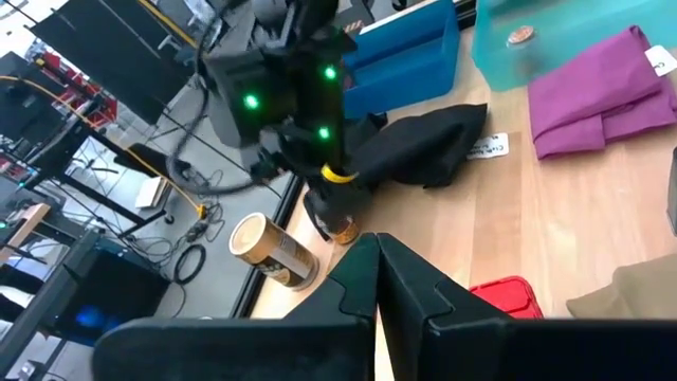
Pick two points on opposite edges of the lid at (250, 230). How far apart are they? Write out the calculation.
Real size ≈ 5.8 cm
Edge pixels: (230, 250), (265, 216)
Size in pixels = √((265 − 230)² + (250 − 216)²) = 49 px
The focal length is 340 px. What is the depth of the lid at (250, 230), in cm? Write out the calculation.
Distance from the camera = focal length × real size ÷ size in pixels = 340 × 5.8 ÷ 49 = 40.2 cm
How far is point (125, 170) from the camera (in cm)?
366.5
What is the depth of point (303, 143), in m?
0.34
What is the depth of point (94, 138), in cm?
278.3
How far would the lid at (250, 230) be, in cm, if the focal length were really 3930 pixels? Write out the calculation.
Distance from the camera = focal length × real size ÷ size in pixels = 3930 × 5.8 ÷ 49 = 465.2 cm
